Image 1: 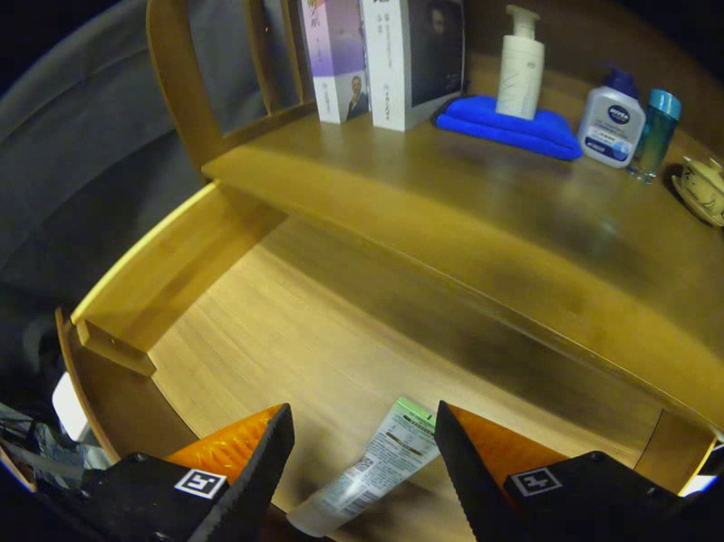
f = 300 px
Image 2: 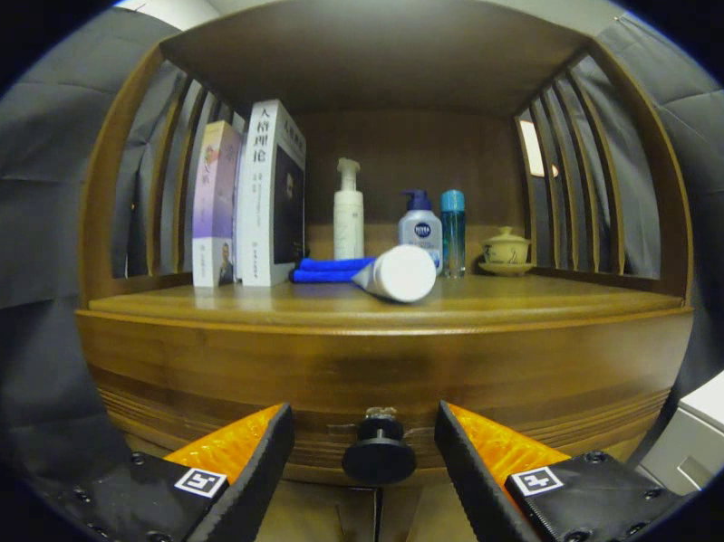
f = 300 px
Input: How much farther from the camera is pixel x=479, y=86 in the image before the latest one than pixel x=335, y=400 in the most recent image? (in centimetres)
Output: 15 cm
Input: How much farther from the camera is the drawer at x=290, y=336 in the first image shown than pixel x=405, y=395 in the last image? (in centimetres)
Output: 9 cm
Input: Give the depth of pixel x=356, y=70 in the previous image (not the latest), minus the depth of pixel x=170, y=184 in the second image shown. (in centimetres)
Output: -9 cm
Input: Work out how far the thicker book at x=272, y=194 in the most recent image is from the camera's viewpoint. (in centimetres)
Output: 32 cm
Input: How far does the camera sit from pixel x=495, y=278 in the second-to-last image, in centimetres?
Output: 13 cm
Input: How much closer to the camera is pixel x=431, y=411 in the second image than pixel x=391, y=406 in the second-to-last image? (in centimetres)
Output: 4 cm
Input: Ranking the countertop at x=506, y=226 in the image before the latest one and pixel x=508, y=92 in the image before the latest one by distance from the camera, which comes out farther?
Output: pixel x=508, y=92 in the image before the latest one
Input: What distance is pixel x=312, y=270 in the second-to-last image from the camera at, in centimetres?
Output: 29 cm
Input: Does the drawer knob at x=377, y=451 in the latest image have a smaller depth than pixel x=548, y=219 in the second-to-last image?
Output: yes
